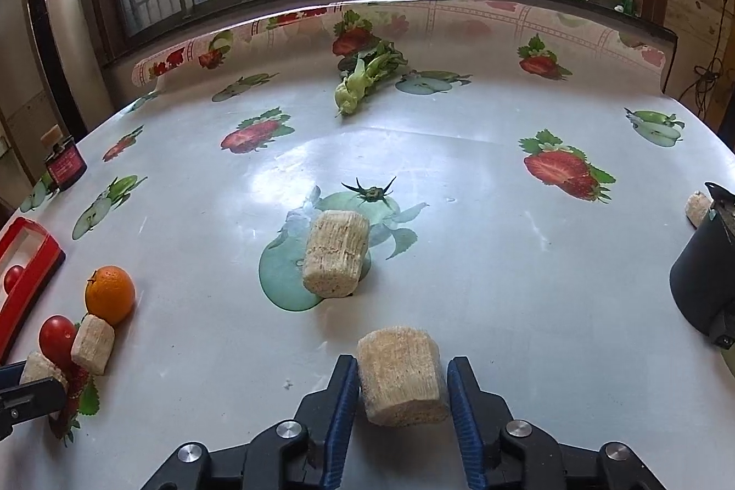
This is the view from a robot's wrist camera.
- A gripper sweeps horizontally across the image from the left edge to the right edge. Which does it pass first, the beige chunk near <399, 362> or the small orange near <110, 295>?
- the small orange
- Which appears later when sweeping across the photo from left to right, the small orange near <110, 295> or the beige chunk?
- the beige chunk
